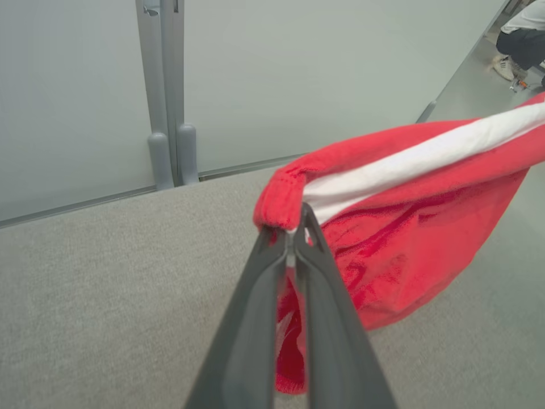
Query: How much extra depth does the spot at (x=63, y=197) have over the spot at (x=5, y=57), in inches? Leave out the unit.
Result: 8.6
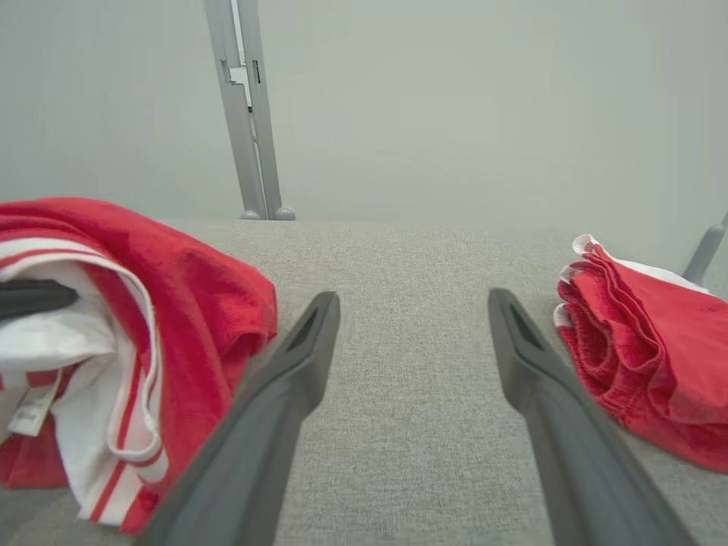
Query: How much extra depth does the spot at (x=173, y=190) have over the spot at (x=14, y=271), in inches? Leave out the unit.
Result: 24.0
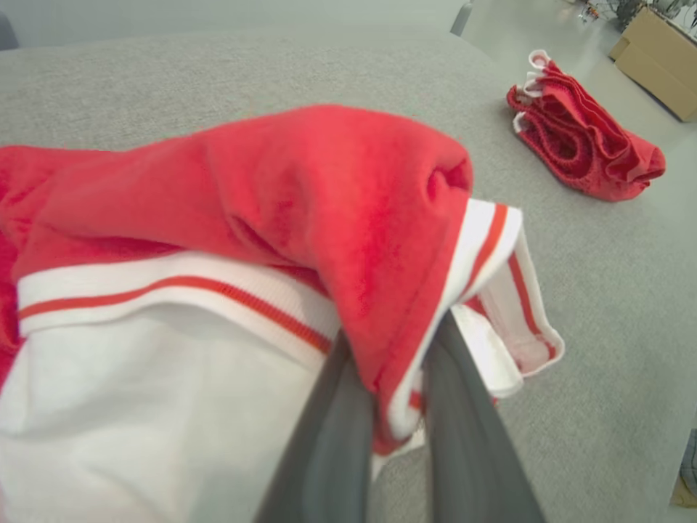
Query: How much extra depth does the spot at (x=693, y=51) have over the spot at (x=526, y=115), in inches? Leave out the unit.
Result: 47.8
